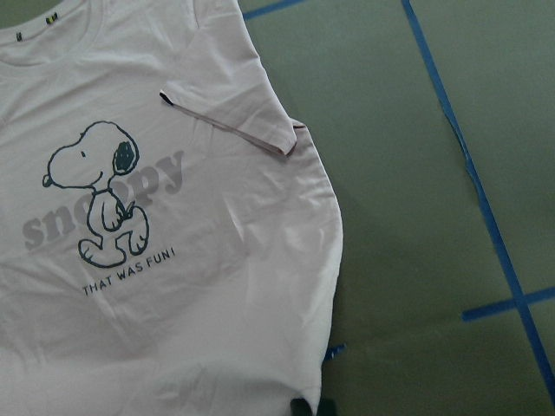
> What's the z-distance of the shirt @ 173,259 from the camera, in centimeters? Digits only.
44
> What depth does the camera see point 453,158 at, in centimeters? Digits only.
43
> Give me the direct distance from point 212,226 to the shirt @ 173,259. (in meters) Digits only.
0.06
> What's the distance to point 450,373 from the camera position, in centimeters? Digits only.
39
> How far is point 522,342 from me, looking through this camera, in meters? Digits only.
0.39
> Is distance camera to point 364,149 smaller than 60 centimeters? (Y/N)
Y
